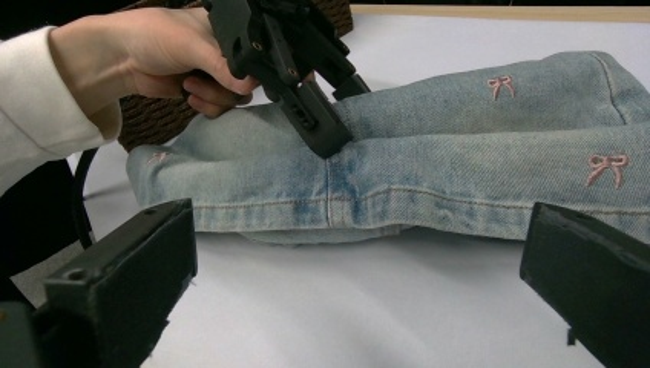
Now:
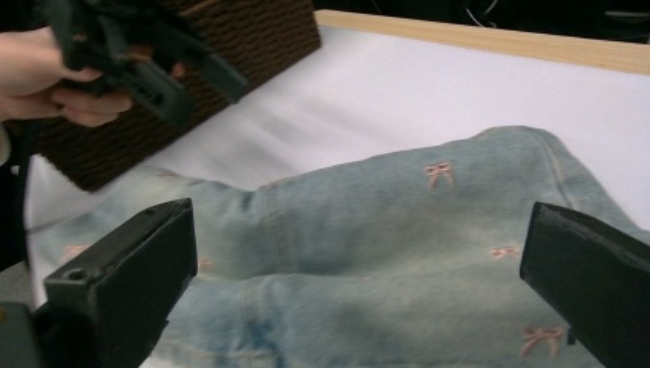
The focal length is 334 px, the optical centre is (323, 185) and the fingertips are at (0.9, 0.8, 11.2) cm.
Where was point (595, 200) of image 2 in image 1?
[647, 110]
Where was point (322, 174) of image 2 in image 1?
[388, 88]
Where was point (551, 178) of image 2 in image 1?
[605, 91]
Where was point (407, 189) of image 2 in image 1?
[471, 99]
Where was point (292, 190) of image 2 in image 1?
[360, 102]
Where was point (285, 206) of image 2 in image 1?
[355, 115]
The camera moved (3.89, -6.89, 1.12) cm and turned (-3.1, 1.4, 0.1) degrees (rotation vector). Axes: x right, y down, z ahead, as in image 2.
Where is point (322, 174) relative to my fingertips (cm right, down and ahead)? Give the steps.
Same point in image 1: (388, 88)
Lens distortion: small
With the camera's turn undone = (388, 88) rotated by (3.1, -1.4, -0.1) degrees = (380, 68)
Parallax in y = 68 - 174 = -106 px
Pixels from centre = 68 - 185 = -117 px
Depth = (focal length * move down - pixels from centre * move ahead) / parallax = (334 * (-6.89) - (-117) * 1.12) / (-106) = (-2301.26 - (-131.04)) / (-106) = -2170.22 / (-106) = 20.5 cm
Right of the camera = (x - centre x) * depth / focal length = (322 - 323) * 20.5 / 334 = -0.1 cm
Down from the camera = (y - centre y) * depth / focal length = (174 - 185) * 20.5 / 334 = -0.7 cm
Offset = (right, down, depth) - fingertips = (-0.1, -0.7, 20.5) - (0.9, 0.8, 11.2) = (-1.0, -1.5, 9.3) cm
Between the fingers? no
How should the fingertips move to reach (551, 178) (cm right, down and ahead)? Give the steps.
Same point in image 1: (605, 91)
Lens distortion: small
With the camera's turn undone = (605, 91) rotated by (3.1, -1.4, -0.1) degrees = (596, 73)
Parallax in y = 73 - 178 = -105 px
Pixels from centre = 73 - 185 = -112 px
Depth = (focal length * move down - pixels from centre * move ahead) / parallax = (334 * (-6.89) - (-112) * 1.12) / (-105) = (-2301.26 - (-125.44)) / (-105) = -2175.82 / (-105) = 20.7 cm
Right of the camera = (x - centre x) * depth / focal length = (551 - 323) * 20.7 / 334 = 14.1 cm
Down from the camera = (y - centre y) * depth / focal length = (178 - 185) * 20.7 / 334 = -0.4 cm
Offset = (right, down, depth) - fingertips = (14.1, -0.4, 20.7) - (0.9, 0.8, 11.2) = (13.2, -1.2, 9.5) cm
Between the fingers? no
